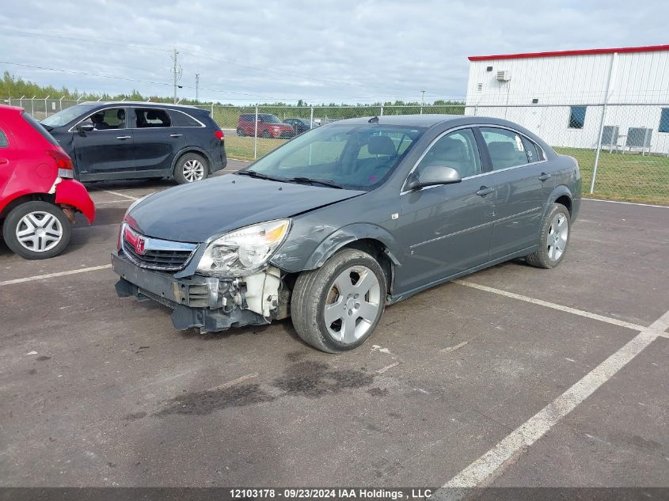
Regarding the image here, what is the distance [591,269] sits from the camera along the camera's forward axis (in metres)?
6.41

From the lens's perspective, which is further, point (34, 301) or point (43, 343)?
point (34, 301)

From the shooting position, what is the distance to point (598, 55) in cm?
2805

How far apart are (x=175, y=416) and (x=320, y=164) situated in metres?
2.49

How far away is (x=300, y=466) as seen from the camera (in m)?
2.72

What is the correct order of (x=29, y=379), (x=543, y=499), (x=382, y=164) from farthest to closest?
(x=382, y=164)
(x=29, y=379)
(x=543, y=499)

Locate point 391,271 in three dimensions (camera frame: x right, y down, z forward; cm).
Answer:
(44, 16, 436)

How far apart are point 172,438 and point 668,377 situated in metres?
3.13

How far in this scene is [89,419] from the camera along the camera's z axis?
309cm

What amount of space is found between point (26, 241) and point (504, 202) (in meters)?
4.98

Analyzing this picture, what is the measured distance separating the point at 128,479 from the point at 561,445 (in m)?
2.14

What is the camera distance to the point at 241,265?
11.9 feet

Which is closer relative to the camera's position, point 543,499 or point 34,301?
point 543,499

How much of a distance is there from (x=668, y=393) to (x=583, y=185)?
37.1 ft

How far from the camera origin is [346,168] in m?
4.65

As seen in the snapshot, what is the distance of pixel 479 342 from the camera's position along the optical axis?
14.0ft

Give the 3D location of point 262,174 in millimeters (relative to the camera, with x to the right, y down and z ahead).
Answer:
(-637, -673, 5047)

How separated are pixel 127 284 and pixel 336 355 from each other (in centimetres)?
163

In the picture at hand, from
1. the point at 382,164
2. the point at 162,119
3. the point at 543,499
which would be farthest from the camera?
the point at 162,119

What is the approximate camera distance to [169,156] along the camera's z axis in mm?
11273

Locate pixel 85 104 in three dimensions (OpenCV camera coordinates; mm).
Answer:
(-4714, -2769, 10781)

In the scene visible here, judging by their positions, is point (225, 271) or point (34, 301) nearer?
point (225, 271)

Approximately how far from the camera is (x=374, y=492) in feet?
8.38
